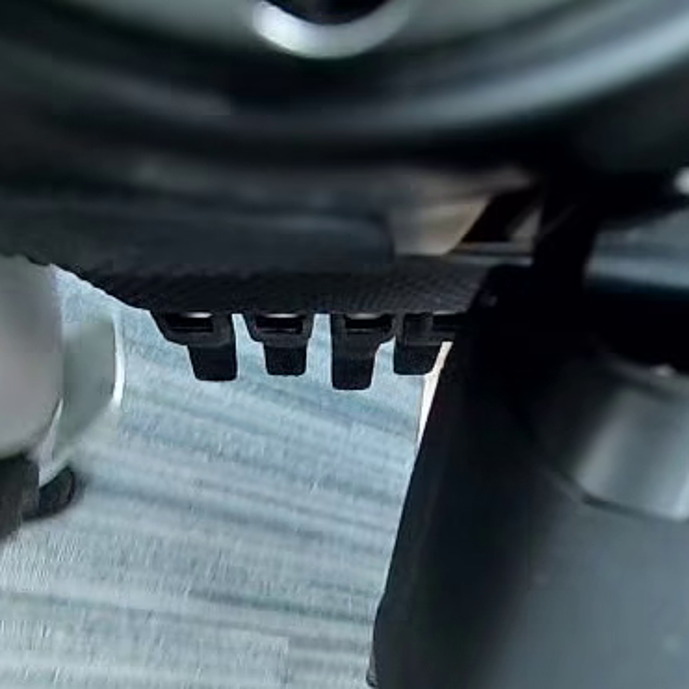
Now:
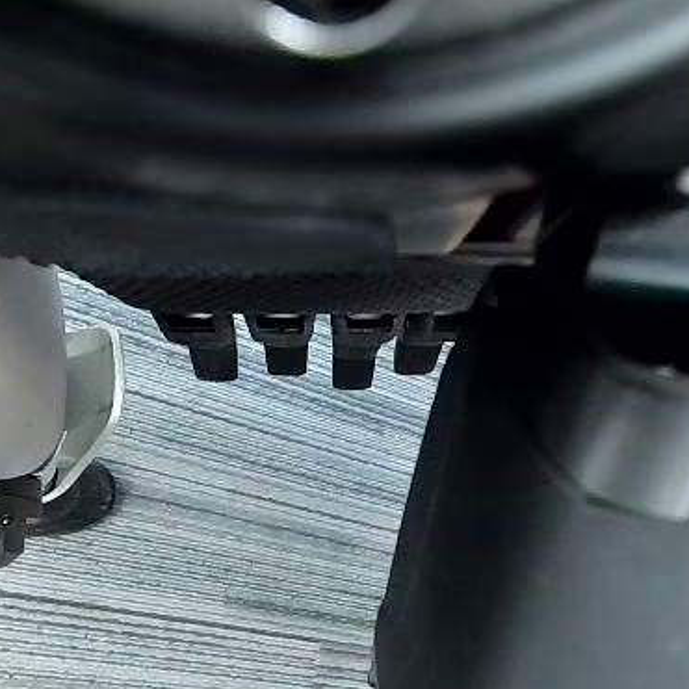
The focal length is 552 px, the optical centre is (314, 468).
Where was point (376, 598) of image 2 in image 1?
[344, 591]
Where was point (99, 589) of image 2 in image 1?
[59, 583]
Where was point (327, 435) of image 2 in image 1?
[297, 429]
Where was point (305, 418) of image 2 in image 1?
[274, 408]
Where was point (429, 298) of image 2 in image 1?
on the gripper
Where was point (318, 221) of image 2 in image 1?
on the gripper
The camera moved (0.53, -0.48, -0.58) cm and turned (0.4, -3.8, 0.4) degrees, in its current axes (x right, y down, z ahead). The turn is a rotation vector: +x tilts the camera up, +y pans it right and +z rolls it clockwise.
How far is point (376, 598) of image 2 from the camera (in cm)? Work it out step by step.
Match in image 1: (344, 591)
Lens distortion: small
Without the rotation = (344, 591) rotated by (-0.4, 3.8, -0.4) degrees = (382, 595)
Shift in x = 382 - 376 = 6 px, too small to triangulate
Depth: about 54.7 cm
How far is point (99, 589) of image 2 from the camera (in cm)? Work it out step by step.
Match in image 1: (59, 583)
Lens distortion: small
Without the rotation = (59, 583) rotated by (-0.4, 3.8, -0.4) degrees = (103, 585)
Shift in x = 103 - 99 = 4 px, too small to triangulate
Depth: about 44.2 cm
